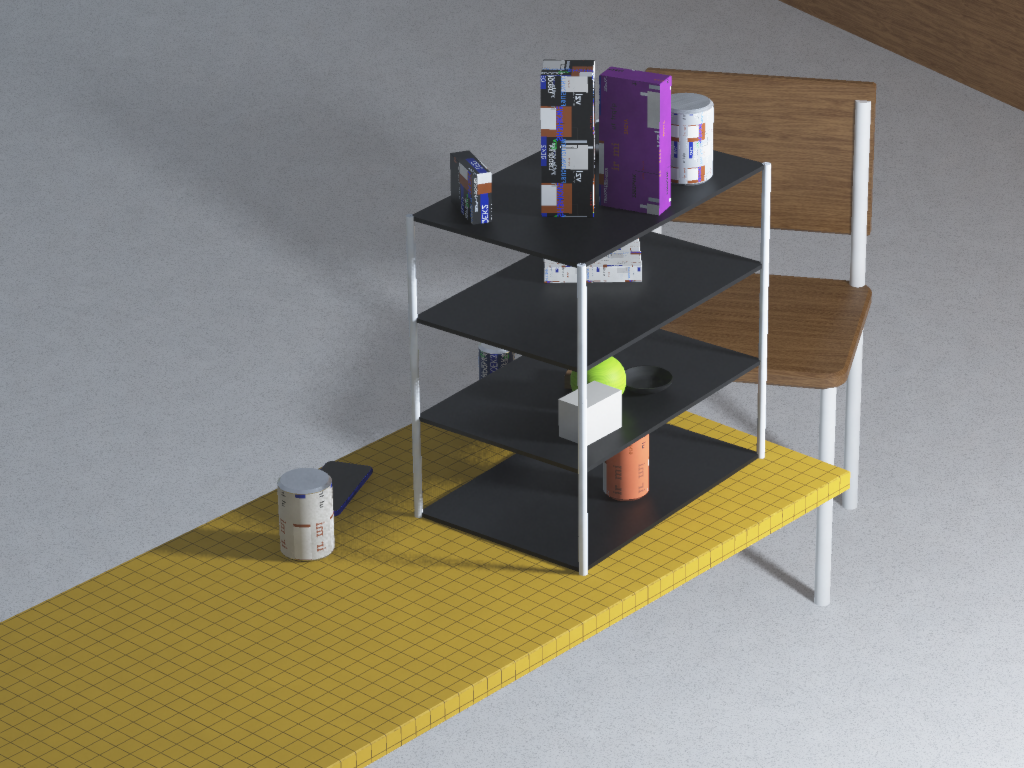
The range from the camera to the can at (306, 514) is 451 cm.
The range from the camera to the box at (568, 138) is 441 cm.
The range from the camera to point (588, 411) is 449 cm.
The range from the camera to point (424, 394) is 682 cm.
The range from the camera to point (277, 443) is 663 cm.
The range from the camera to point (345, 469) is 478 cm.
